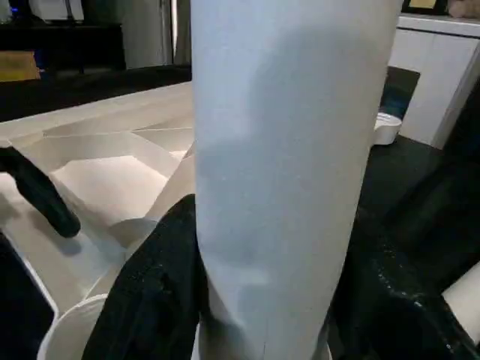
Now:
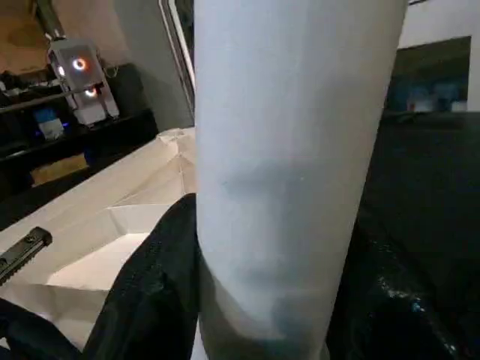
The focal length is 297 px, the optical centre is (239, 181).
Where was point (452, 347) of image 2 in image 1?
on the gripper
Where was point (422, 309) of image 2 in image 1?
on the gripper
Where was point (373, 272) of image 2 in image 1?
on the gripper
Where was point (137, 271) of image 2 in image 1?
on the gripper
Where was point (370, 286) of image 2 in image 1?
on the gripper
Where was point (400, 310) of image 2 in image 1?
on the gripper
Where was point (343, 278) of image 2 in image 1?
on the gripper
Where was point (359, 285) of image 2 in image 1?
on the gripper
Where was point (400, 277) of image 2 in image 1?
on the gripper
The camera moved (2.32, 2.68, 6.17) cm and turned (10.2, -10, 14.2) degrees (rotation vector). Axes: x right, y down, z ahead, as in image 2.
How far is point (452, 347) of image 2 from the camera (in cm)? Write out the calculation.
In image 1: it moves with the camera, so can't triangulate
Depth ≈ 5.2 cm
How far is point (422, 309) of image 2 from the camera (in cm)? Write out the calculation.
In image 1: it moves with the camera, so can't triangulate
Depth ≈ 5.7 cm
